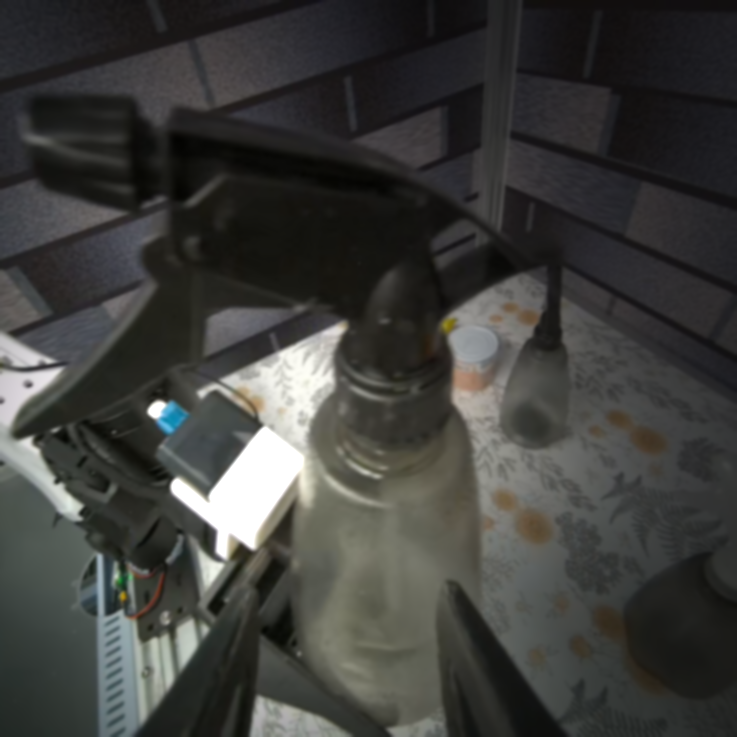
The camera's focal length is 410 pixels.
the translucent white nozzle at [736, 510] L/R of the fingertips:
Right.
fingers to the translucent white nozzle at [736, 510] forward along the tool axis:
15 cm.
